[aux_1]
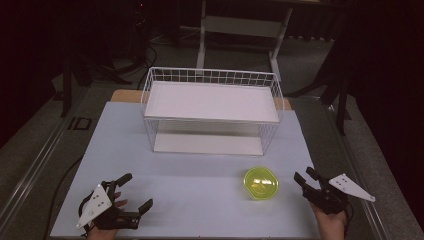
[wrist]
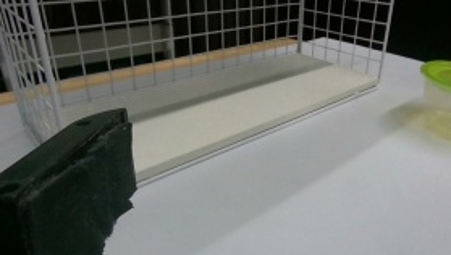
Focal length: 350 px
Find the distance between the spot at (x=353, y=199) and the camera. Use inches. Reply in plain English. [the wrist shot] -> It's 10 inches away.
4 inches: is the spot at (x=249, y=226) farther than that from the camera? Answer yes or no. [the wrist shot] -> yes
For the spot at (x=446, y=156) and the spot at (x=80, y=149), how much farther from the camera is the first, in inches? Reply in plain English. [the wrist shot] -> My estimate is 9 inches.
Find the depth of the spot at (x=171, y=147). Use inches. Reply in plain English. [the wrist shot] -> About 12 inches from the camera.
